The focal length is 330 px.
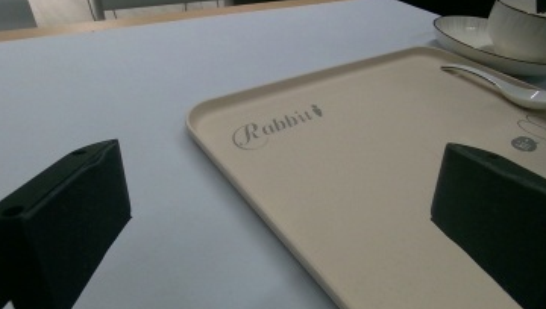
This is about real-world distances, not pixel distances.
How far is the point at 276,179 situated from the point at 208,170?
0.050 metres

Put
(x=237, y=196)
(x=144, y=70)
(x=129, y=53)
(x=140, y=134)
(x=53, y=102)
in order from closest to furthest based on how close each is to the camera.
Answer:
(x=237, y=196)
(x=140, y=134)
(x=53, y=102)
(x=144, y=70)
(x=129, y=53)

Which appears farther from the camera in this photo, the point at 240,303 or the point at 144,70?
the point at 144,70

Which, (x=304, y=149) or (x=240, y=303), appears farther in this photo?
(x=304, y=149)

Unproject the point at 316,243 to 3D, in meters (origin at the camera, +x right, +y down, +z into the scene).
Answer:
(0.026, 0.053, 0.197)

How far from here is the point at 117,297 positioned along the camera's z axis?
15.8 centimetres

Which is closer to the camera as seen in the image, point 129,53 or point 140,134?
point 140,134

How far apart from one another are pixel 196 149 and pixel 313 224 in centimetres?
11.0

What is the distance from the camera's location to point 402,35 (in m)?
0.528

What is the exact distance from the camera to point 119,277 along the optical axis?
0.545 ft

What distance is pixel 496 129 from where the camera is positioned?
0.326 meters

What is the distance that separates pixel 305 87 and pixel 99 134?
203 mm

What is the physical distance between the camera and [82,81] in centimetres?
31.8

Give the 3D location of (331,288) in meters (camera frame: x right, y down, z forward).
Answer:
(0.030, 0.069, 0.169)

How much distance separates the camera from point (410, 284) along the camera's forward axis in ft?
0.603

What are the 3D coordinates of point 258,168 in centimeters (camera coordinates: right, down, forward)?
(-1.1, 1.1, 24.3)

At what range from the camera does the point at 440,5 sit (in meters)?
0.972

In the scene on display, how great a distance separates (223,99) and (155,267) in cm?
16.7

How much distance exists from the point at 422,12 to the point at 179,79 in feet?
1.744

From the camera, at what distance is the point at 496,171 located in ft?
0.262

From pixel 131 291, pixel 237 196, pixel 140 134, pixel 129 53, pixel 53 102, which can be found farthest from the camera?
pixel 129 53

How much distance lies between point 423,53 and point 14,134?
0.471 m

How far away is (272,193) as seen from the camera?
22.6 cm
